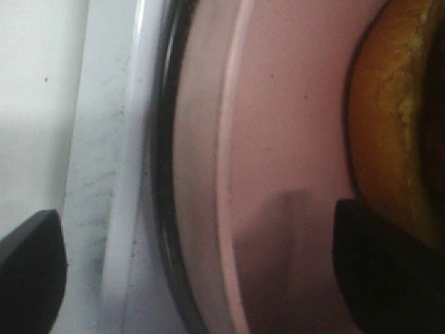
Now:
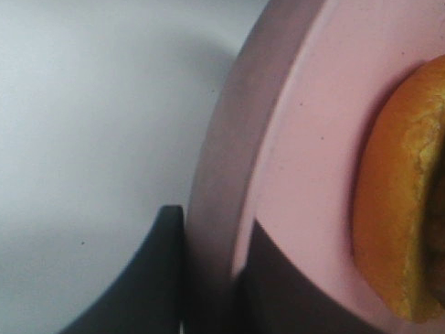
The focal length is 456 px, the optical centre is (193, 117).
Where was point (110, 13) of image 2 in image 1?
out of view
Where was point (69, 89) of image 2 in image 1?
out of view
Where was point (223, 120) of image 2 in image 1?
moved
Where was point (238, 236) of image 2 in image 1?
moved
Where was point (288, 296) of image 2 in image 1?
on the gripper
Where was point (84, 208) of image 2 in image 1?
out of view
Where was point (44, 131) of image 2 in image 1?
out of view
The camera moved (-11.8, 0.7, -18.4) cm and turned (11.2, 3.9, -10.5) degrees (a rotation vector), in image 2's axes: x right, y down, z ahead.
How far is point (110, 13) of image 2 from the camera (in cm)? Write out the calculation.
In image 1: out of view, so can't triangulate
Estimated depth ≈ 22.9 cm
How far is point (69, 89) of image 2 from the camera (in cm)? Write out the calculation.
In image 1: out of view, so can't triangulate
Estimated depth ≈ 21.9 cm
